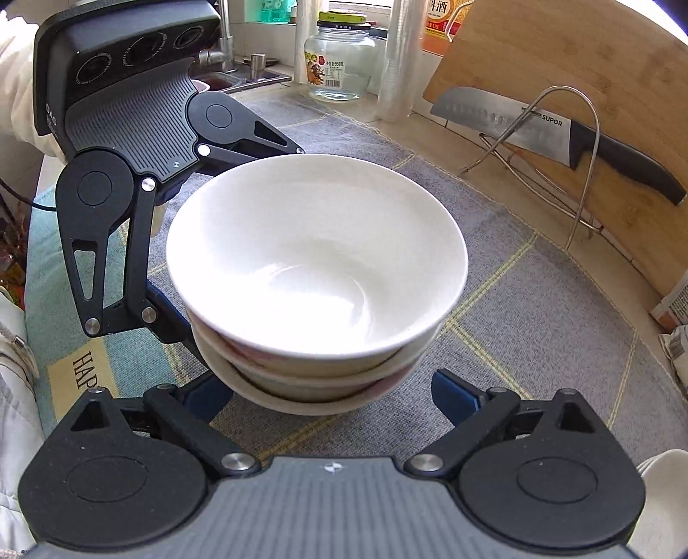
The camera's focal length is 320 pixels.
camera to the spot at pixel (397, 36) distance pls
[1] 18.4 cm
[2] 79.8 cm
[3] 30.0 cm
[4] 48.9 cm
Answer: 3
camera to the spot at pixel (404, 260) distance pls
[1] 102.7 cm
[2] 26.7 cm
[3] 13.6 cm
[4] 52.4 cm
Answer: 3
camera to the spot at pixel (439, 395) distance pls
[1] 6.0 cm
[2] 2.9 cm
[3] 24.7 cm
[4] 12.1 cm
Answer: 4
